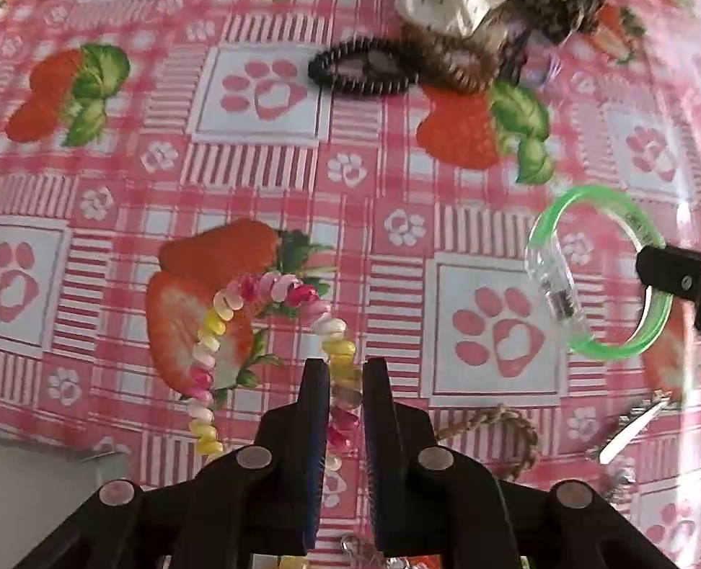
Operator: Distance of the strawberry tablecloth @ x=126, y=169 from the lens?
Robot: 20.9 cm
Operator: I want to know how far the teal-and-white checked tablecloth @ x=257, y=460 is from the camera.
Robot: teal-and-white checked tablecloth not visible
